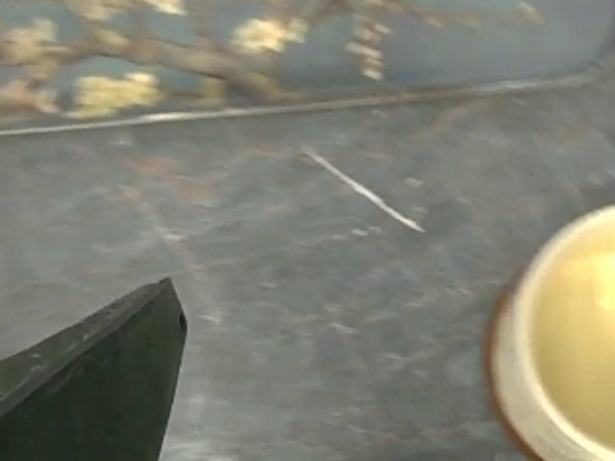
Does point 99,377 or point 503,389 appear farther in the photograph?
point 503,389

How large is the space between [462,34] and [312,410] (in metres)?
0.19

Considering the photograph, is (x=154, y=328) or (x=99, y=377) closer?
(x=99, y=377)

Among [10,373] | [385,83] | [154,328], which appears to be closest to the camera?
[10,373]

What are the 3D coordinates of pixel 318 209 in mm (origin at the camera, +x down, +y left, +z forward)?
(-10, -7, 407)

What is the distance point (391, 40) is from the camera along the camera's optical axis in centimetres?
41.6

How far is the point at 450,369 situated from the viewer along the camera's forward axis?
376 mm

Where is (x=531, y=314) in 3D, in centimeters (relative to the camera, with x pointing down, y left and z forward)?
(2.9, -7.7, 28.5)

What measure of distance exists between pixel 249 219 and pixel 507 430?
0.15 metres

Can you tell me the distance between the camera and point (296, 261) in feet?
1.32

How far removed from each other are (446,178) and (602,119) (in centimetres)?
8.0

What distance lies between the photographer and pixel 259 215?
0.41m

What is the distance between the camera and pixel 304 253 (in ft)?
1.32

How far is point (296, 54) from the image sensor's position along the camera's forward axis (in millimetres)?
424

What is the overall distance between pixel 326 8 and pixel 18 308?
8.09 inches

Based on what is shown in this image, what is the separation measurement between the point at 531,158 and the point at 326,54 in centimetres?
11.3

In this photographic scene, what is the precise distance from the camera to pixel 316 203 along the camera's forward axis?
40.8cm

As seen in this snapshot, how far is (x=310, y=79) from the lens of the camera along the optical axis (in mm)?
420

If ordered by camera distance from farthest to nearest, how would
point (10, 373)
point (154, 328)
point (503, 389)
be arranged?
1. point (503, 389)
2. point (154, 328)
3. point (10, 373)

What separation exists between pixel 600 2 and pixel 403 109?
11.1 centimetres

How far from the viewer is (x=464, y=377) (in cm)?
37.4

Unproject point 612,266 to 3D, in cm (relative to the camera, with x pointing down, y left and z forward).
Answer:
(1.6, -13.3, 35.7)

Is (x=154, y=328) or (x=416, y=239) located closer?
(x=154, y=328)
